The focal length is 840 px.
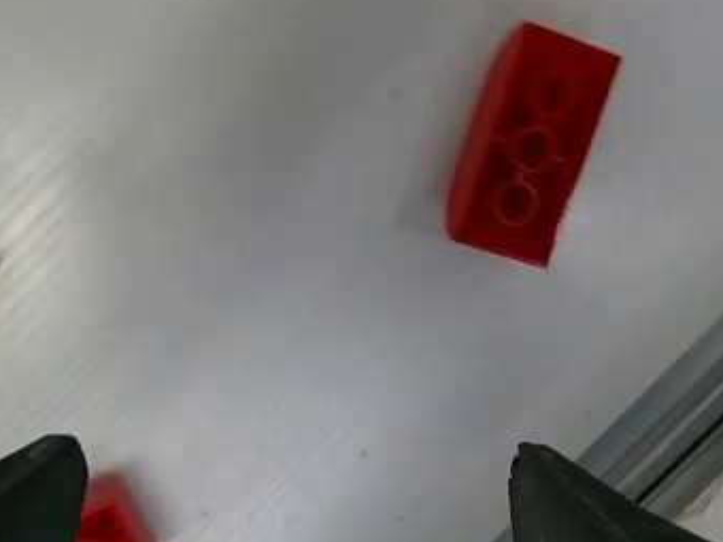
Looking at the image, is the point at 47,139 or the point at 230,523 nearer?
the point at 47,139

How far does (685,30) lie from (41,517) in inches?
9.46

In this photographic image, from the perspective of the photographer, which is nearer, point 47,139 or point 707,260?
point 47,139

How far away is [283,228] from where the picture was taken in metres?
0.258

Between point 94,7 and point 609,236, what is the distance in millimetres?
173

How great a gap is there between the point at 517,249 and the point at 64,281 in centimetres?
13.5

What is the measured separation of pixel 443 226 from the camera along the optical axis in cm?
26.8

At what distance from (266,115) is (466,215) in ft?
0.215

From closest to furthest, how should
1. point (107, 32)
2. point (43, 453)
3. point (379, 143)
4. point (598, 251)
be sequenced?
point (43, 453) → point (107, 32) → point (379, 143) → point (598, 251)

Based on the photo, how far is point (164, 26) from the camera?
0.791 ft

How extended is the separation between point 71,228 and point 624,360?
187mm

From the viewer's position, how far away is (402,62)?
0.257 metres

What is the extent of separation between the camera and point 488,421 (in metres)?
0.283

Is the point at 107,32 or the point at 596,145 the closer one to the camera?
the point at 107,32

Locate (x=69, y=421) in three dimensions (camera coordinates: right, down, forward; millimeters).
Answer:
(-92, 47, 254)

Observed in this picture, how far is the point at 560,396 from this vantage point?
0.287 m

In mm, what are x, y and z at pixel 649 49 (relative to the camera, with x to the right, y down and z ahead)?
(89, -68, 272)

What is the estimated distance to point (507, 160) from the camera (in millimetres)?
249

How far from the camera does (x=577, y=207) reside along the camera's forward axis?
276 millimetres

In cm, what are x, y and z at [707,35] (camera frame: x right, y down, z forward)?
(10.8, -7.3, 27.6)

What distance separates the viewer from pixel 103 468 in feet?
0.847

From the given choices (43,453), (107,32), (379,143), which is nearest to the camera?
(43,453)

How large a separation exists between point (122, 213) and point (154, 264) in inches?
0.69
